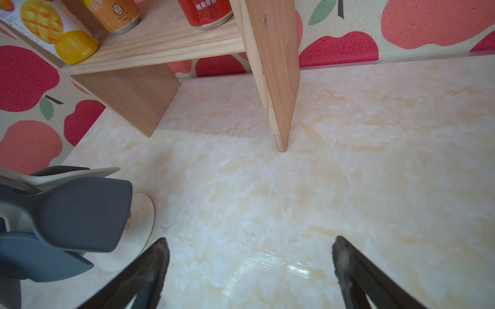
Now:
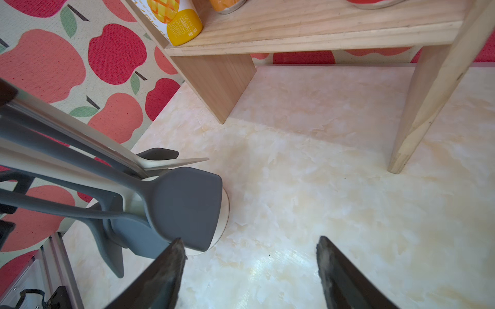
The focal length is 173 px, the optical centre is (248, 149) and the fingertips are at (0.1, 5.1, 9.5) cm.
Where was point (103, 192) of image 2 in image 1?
out of view
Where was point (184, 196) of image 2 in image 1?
[82, 203]
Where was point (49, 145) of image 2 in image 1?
out of view
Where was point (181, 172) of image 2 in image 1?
[80, 182]
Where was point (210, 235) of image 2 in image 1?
[116, 236]
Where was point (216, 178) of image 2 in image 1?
[125, 183]
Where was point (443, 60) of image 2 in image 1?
[250, 62]
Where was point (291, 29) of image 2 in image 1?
[159, 46]
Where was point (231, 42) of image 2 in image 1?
[117, 58]
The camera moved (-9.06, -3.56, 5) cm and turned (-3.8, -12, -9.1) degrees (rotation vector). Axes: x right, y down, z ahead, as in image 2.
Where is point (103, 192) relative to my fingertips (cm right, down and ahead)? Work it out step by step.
In image 1: out of view, so can't triangulate
Estimated depth ~ 20.6 cm
Right of the camera ~ -17.3 cm
Down from the camera ~ 4.9 cm
From the fingertips = (right, down, depth) - fingertips = (-17.3, 4.9, 20.6) - (0.1, 5.1, 9.5) = (-17.4, -0.2, 11.1) cm
Between the fingers? no
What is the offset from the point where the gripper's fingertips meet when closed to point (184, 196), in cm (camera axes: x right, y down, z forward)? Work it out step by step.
In image 1: (82, 203)
Lens distortion: small
Without the rotation = (82, 203) rotated by (3.8, 12, 9.1) degrees = (138, 164)
Shift in x = 138 - 184 = -46 px
Pixels from centre = 138 - 248 = -110 px
Depth = (focal length * move right - pixels from centre * move ahead) / shift = (173 * (-9.06) - (-110) * 5) / (-46) = (-1567.38 - (-550)) / (-46) = -1017.38 / (-46) = 22.1 cm
Right of the camera ~ -8.2 cm
Down from the camera ~ 5.6 cm
From the fingertips = (right, down, depth) - fingertips = (-8.2, 5.6, 22.1) - (0.1, 5.1, 9.5) = (-8.3, 0.5, 12.6) cm
Between the fingers? no
